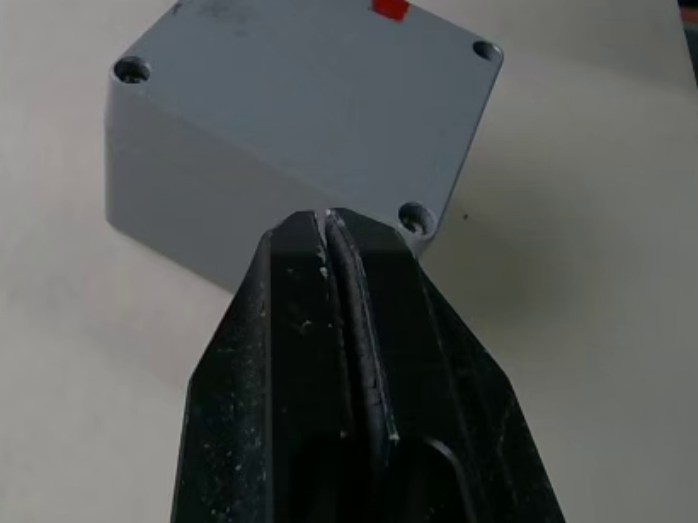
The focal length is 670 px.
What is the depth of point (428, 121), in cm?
15.3
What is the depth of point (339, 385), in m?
0.062
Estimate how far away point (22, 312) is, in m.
0.163
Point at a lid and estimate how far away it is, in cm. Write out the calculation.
Position in the image: (310, 79)
Edge pixels: (173, 8), (467, 150)
Size in pixels = √((467 − 173)² + (150 − 8)²) = 326 px
Actual size ≈ 7.5 cm
Distance = focal length × actual size / size in pixels = 670 × 7.5 / 326 = 15.4 cm
